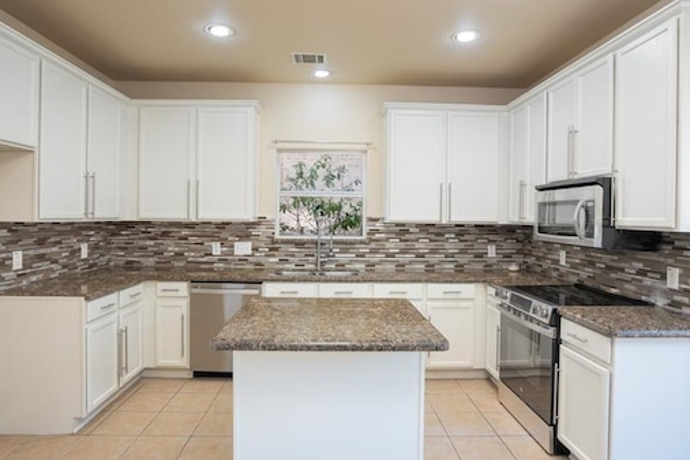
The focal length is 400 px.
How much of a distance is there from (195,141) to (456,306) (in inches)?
108

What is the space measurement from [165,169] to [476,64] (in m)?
2.90

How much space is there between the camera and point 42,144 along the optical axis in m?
2.55

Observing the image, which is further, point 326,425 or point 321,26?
point 321,26

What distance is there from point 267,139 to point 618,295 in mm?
3175

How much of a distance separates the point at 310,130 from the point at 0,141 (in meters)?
2.41

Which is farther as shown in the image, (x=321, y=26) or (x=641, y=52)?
(x=321, y=26)

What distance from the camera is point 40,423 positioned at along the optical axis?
2.61 m

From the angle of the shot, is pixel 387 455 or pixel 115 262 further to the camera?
pixel 115 262

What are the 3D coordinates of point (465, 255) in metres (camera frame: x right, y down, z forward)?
(1.20, 0.25, 4.03)

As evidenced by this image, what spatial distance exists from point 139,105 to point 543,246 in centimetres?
392

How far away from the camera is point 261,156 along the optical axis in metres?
3.98

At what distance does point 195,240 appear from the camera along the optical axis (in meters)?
3.94

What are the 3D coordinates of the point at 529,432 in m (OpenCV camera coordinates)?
(1.21, 1.32, 2.69)

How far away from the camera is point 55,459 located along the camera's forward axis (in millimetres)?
2373

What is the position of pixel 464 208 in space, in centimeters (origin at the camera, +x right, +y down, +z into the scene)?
(110, -21, 374)

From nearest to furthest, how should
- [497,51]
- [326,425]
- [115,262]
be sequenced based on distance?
[326,425] → [497,51] → [115,262]

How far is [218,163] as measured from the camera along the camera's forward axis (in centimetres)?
364

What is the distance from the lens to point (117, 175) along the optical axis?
11.4 ft

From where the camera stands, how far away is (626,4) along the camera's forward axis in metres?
2.42

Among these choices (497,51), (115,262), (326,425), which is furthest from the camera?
(115,262)

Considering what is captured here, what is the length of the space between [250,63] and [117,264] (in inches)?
90.2

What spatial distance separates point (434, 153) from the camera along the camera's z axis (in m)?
3.71
